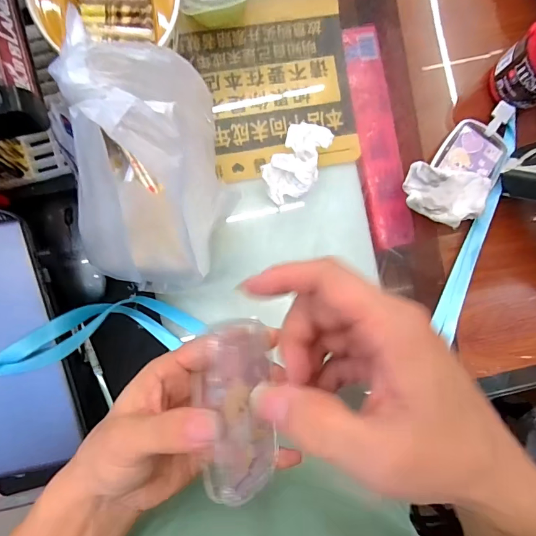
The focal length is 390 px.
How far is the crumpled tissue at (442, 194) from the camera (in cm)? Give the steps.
Opposite edges: (404, 179), (484, 208)
Actual size ≈ 9.1 cm
Apparent size = √((484 − 404)² + (208 − 179)²) = 85 px
Depth = focal length × actual size / apparent size = 390 × 9.1 / 85 = 41.8 cm
